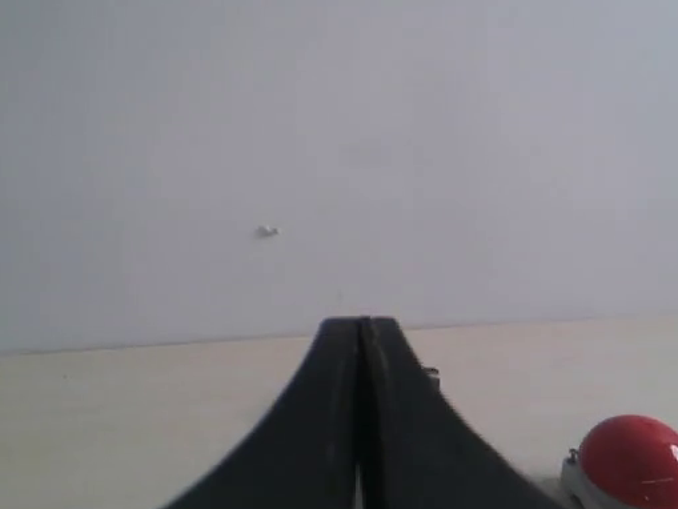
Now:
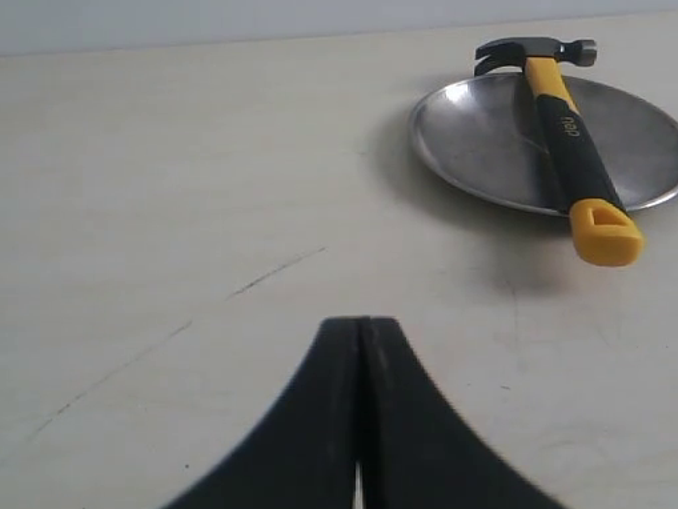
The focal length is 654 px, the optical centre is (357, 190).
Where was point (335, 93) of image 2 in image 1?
[192, 414]
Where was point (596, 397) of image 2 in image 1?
out of view
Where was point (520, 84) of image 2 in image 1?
hidden
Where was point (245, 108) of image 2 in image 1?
[95, 433]
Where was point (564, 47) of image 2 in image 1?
hidden
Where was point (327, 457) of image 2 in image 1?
on the gripper
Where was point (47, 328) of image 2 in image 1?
out of view
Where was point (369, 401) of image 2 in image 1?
on the gripper
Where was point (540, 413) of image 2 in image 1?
out of view
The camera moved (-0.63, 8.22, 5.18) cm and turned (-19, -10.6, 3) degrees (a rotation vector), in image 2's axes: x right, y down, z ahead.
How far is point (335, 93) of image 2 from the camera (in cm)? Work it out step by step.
In image 1: (192, 414)
Lens distortion: small
Without the rotation = (192, 414) rotated by (19, 10.6, -3) degrees = (328, 190)
Shift in y = 190 - 93 = 97 px
Pixels from centre = 190 - 190 = 0 px
Depth = (focal length * move down - pixels from centre * move ahead) / shift = (654 * 8.22 - 0 * 5.18) / 97 = (5375.88 - 0) / 97 = 5375.88 / 97 = 55.4 cm
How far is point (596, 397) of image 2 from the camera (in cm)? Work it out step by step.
In image 1: out of view, so can't triangulate
Estimated depth ~ 31.1 cm
